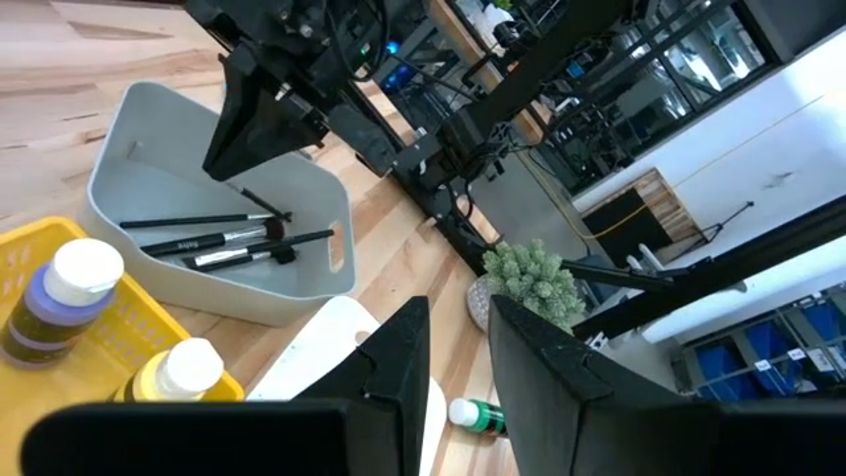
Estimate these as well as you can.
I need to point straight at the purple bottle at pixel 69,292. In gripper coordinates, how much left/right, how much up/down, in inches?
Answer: Shift 6.9 in to the left and 1.3 in down.
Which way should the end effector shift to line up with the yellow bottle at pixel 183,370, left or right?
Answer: Left, that's it.
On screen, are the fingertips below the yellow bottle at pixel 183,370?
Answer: No.
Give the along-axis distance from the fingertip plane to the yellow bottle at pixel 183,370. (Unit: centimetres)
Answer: Looks like 7.6 cm.
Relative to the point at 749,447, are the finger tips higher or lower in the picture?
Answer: The finger tips are higher in the picture.
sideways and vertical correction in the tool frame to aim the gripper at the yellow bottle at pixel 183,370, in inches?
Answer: To center the yellow bottle at pixel 183,370 on the tool axis, the gripper moves 5.1 in to the left and 2.9 in down.
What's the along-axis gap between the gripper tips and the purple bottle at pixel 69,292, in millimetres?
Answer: About 79 mm.
